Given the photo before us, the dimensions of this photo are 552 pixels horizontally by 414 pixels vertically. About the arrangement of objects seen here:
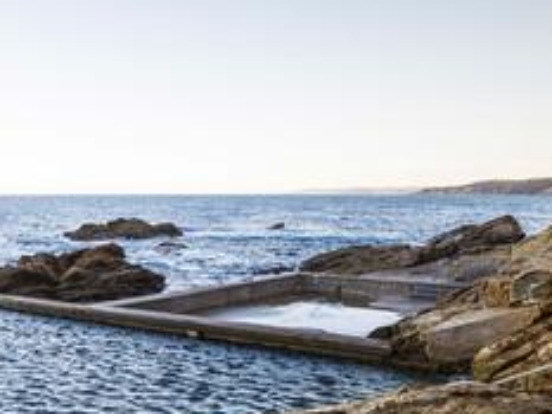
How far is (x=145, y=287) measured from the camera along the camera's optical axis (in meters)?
31.7

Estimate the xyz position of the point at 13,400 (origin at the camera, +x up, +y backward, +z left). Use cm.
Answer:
(-391, -1333, 522)

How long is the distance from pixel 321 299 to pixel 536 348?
16.7m

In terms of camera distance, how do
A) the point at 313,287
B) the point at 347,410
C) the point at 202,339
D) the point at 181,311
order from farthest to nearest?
the point at 313,287, the point at 181,311, the point at 202,339, the point at 347,410

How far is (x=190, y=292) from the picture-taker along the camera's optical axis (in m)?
25.7

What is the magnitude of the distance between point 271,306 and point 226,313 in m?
2.80

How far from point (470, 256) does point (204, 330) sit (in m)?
23.3

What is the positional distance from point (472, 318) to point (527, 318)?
1354 millimetres

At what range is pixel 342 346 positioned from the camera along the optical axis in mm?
18309

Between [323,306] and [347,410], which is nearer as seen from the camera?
[347,410]

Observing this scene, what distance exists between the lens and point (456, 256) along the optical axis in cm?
4195

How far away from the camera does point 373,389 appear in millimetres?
15790

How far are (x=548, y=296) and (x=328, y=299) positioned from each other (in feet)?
49.3

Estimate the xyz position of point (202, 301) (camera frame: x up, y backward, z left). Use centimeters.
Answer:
(-348, -2589, 282)

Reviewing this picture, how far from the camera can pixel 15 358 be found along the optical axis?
1699 cm

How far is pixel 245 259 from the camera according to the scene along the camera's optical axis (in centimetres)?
5468

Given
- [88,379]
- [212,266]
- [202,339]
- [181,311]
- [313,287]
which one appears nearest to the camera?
[88,379]

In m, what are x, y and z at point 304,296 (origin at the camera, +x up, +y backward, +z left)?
(-3.78, -30.87, -0.92)

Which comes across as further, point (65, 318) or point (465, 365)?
point (65, 318)

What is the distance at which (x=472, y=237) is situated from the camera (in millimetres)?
49058

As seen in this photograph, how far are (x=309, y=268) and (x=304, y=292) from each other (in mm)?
6977

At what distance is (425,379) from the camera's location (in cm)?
1667

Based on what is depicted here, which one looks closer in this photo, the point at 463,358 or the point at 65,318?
the point at 463,358
